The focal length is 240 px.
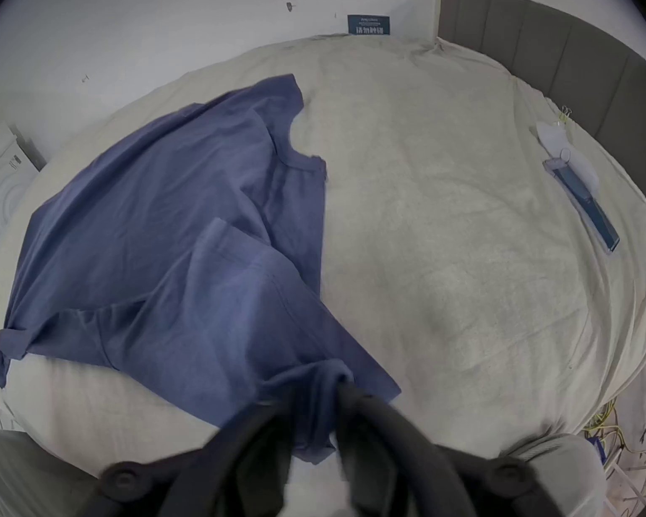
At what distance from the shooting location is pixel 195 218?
0.207 metres

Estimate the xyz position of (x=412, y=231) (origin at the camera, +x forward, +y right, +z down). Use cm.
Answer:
(17.7, 6.9, -2.2)

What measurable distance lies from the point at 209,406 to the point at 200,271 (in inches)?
3.95

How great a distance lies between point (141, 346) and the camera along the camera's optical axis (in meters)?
0.153

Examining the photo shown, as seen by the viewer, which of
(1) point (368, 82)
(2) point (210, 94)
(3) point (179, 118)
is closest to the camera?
(3) point (179, 118)

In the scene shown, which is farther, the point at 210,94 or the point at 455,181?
the point at 210,94

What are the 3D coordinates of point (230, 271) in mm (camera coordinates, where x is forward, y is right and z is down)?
(169, -69, 9)

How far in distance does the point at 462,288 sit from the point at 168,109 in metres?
0.613

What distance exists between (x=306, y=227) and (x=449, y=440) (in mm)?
183

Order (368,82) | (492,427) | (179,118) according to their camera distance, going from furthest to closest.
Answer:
(368,82), (179,118), (492,427)

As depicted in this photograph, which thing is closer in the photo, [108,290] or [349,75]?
[108,290]

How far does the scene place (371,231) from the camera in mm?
180

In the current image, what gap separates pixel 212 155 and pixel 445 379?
300mm

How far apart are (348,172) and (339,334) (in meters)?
0.145

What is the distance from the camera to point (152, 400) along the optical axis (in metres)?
0.133

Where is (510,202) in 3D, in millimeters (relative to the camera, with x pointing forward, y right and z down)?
(187, 186, -60)

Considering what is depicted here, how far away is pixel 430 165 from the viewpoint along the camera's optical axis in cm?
21.3

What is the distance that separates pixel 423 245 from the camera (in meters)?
0.170

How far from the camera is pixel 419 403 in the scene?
4.70 inches

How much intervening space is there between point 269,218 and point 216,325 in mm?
95

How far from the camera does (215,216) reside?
0.664 ft

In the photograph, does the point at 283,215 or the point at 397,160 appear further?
the point at 397,160

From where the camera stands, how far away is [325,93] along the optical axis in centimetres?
30.7
